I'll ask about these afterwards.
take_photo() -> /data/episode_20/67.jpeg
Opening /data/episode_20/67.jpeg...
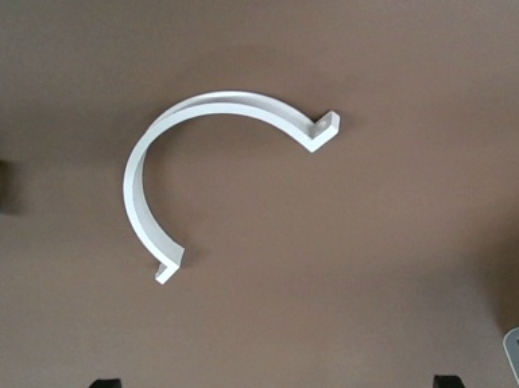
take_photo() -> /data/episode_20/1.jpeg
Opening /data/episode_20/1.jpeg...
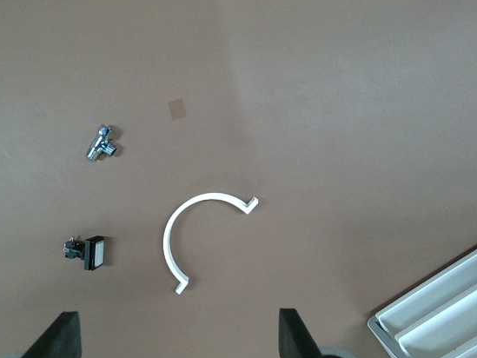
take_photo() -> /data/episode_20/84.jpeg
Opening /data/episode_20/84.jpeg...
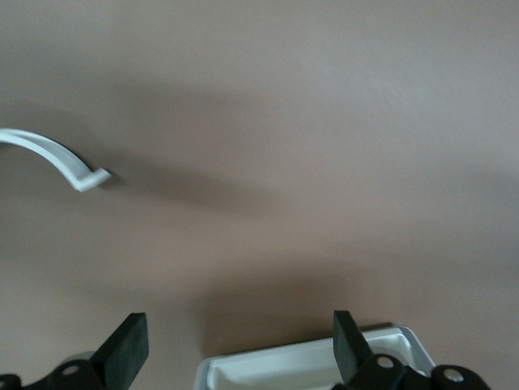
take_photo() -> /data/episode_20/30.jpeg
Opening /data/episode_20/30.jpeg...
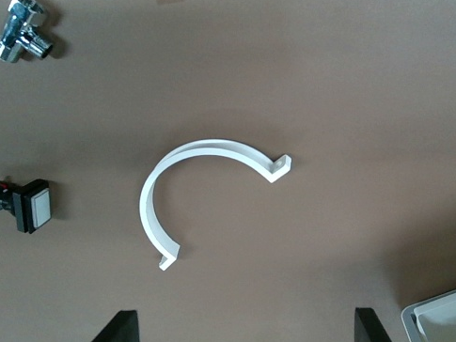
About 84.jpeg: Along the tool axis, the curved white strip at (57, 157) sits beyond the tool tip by 145 millimetres.
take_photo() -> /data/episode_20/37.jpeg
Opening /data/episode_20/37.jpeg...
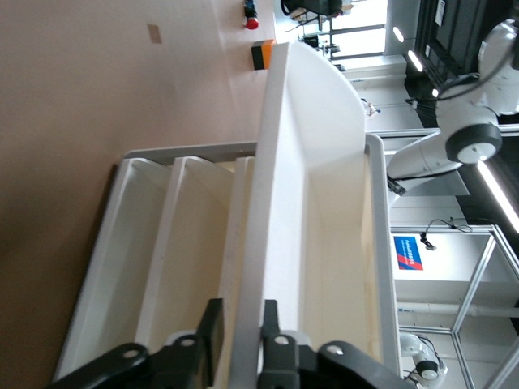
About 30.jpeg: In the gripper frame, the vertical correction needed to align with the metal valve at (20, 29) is 174 millimetres up.
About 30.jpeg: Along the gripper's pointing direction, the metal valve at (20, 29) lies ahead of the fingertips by 154 millimetres.
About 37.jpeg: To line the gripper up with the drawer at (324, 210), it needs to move 82 millimetres right.
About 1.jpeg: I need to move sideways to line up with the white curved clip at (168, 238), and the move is 46 millimetres left.
